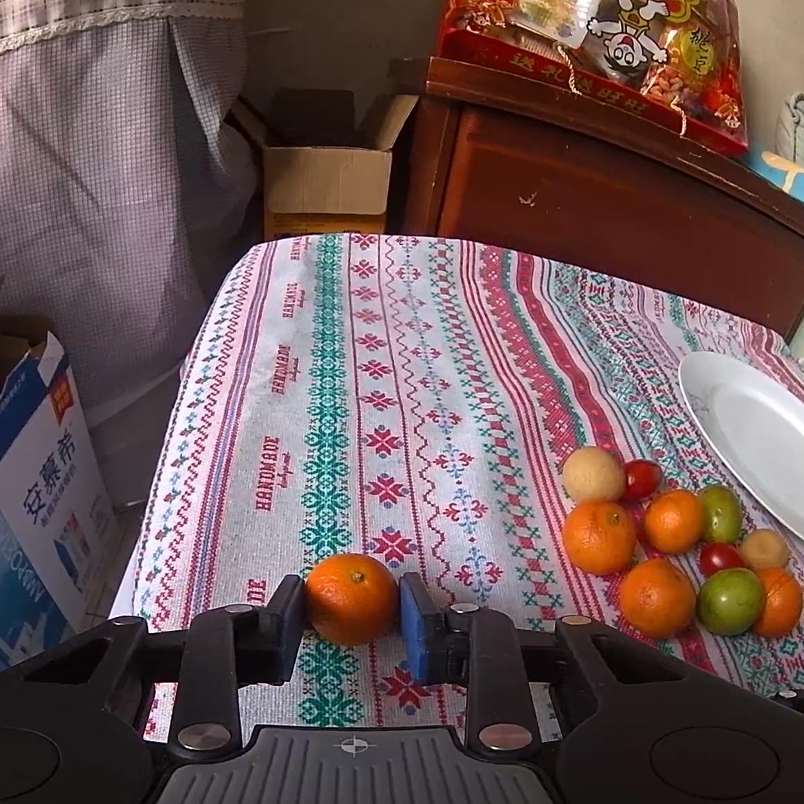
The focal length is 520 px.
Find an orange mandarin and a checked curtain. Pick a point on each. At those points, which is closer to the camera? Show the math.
Orange mandarin: at (352, 598), depth ≈ 14.2 cm
Checked curtain: at (66, 160), depth ≈ 32.3 cm
Compare the depths: 14.2 < 32.3
Closer: orange mandarin
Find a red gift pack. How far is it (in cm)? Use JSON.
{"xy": [597, 56], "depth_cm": 39.2}
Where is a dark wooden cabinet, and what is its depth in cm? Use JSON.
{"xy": [618, 187], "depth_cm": 33.5}
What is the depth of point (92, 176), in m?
0.344
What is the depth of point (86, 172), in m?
0.340
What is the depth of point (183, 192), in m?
0.397
